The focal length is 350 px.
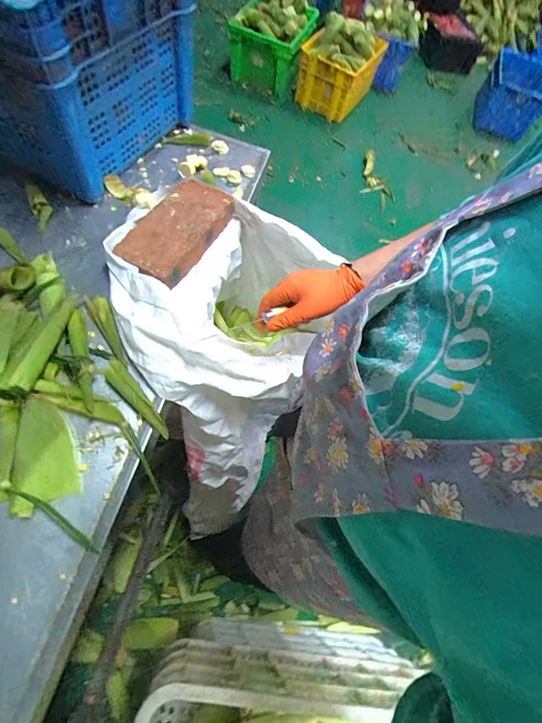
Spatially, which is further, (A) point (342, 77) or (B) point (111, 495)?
(A) point (342, 77)

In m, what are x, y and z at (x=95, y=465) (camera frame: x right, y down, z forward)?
(-0.235, 0.138, 0.477)

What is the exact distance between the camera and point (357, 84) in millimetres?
2203

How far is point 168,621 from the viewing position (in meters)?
1.037

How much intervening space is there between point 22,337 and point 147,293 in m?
0.185

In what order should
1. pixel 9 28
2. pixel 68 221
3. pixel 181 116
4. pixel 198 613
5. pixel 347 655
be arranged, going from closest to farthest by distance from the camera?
pixel 9 28 < pixel 68 221 < pixel 181 116 < pixel 347 655 < pixel 198 613

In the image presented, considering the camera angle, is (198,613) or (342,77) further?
(342,77)

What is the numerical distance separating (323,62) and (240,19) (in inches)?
21.00

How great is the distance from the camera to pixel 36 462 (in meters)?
0.455

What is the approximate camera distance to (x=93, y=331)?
1.838ft

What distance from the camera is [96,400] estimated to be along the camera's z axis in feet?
1.666

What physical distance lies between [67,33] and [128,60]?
0.446 ft

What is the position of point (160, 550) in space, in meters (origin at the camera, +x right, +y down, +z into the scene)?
(-0.331, 0.565, 1.077)

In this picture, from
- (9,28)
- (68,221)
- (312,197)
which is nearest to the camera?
(9,28)

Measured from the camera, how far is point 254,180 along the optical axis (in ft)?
2.579

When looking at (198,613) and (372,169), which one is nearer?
(198,613)

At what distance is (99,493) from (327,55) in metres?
2.602

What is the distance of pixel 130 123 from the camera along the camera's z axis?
2.219 ft

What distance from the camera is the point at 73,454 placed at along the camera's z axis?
47.7 cm

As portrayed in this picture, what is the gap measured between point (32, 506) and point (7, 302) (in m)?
0.305

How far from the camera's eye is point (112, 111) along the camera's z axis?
62.7 cm

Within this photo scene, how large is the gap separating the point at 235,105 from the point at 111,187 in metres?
1.943

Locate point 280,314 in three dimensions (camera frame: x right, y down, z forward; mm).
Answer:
(13, -67, 496)
